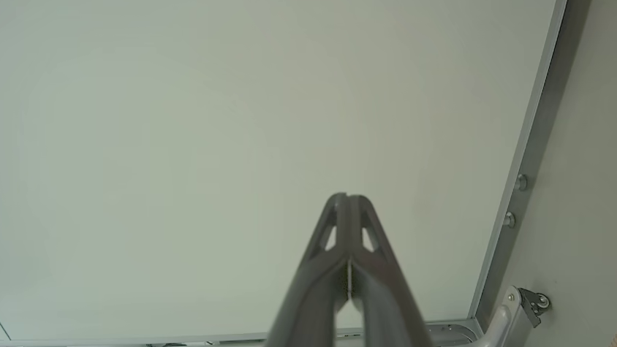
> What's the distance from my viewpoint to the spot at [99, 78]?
Somewhere near 61.1 centimetres.
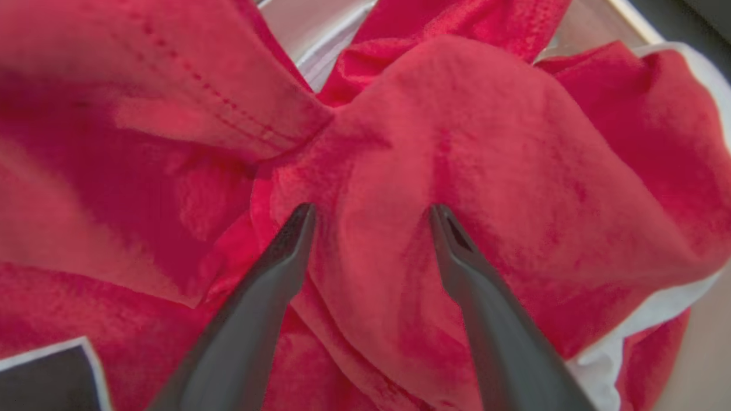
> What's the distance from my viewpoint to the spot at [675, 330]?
Somewhere near 12.0 centimetres.
